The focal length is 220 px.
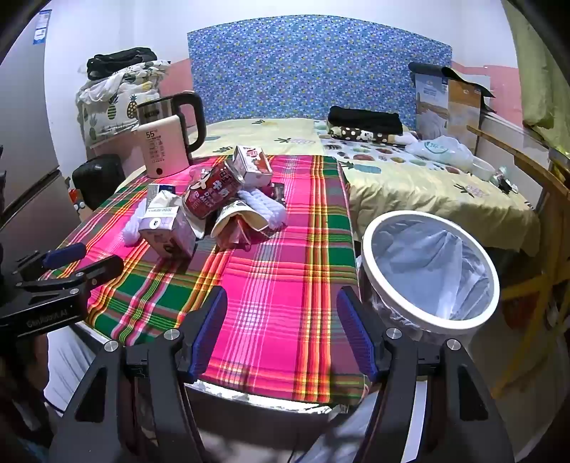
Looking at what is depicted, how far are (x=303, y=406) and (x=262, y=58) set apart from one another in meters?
1.650

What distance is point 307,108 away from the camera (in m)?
1.305

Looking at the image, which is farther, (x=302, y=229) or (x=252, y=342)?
(x=302, y=229)

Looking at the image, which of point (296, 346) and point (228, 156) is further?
point (228, 156)

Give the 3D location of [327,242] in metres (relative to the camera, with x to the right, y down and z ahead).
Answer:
(0.068, 0.007, 0.297)

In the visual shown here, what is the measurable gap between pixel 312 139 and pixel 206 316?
111.0 centimetres

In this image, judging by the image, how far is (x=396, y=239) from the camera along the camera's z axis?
355mm

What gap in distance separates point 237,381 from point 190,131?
1.591 metres

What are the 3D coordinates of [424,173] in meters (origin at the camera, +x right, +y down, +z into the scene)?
(0.572, -0.246, 0.698)

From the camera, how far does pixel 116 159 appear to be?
2.895 feet

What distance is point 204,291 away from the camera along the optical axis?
0.234 m

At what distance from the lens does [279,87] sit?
123.5cm

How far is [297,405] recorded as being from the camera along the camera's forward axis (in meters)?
0.141

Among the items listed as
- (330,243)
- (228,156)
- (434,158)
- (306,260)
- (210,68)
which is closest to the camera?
(306,260)

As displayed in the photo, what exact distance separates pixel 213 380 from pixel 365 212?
62.4 centimetres

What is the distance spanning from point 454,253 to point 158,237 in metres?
0.469

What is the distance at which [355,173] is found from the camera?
2.204 feet

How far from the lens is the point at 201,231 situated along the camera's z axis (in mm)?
312

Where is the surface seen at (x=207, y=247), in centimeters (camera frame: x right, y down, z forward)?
(-9.8, 1.5, 29.5)

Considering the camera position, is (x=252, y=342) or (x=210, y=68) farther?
(x=210, y=68)

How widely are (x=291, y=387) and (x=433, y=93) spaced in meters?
1.473

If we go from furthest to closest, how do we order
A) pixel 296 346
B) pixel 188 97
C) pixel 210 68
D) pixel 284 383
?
pixel 210 68, pixel 188 97, pixel 296 346, pixel 284 383

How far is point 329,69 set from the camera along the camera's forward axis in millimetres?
1104
